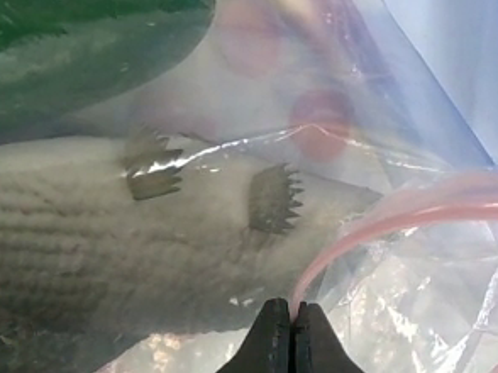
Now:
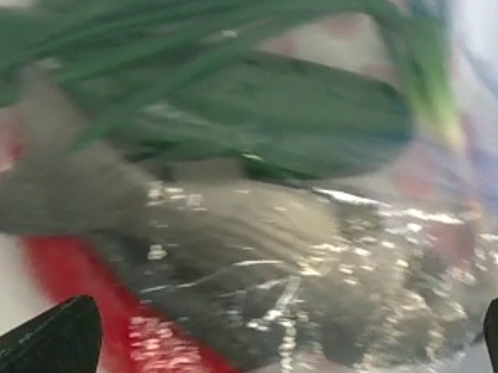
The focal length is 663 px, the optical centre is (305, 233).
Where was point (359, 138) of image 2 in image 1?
[126, 28]
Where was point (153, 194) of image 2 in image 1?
out of view
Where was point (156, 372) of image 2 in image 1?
out of view
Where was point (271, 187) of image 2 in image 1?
out of view
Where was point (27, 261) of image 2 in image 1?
out of view
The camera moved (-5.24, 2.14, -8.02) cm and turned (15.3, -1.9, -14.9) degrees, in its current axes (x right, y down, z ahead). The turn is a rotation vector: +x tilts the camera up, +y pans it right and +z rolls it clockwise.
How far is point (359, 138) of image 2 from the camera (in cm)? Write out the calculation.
In image 1: (126, 28)
Lens distortion: small
Without the rotation = (126, 28) rotated by (-15.3, 1.9, 14.9) degrees = (191, 177)
Parallax in x = 191 - 359 = -168 px
Pixels from centre = 191 - 305 = -114 px
Depth = (focal length * move right - pixels from centre * move ahead) / parallax = (663 * (-5.24) - (-114) * (-8.02)) / (-168) = (-3474.12 - 914.28) / (-168) = -4388.4 / (-168) = 26.1 cm
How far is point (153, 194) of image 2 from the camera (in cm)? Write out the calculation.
In image 1: out of view, so can't triangulate
Estimated depth ≈ 21.1 cm
